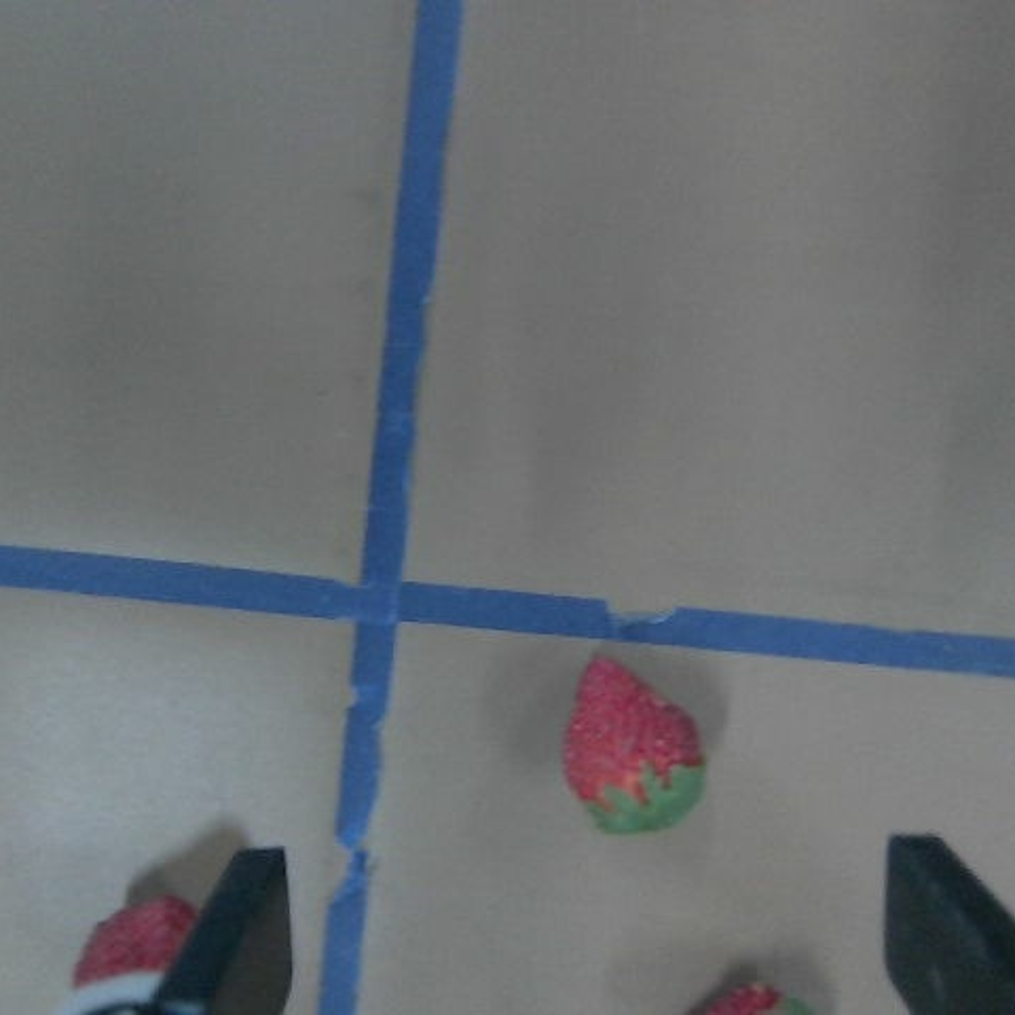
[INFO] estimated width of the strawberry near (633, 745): 3.2 centimetres
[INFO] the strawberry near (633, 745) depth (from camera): 21.0 centimetres
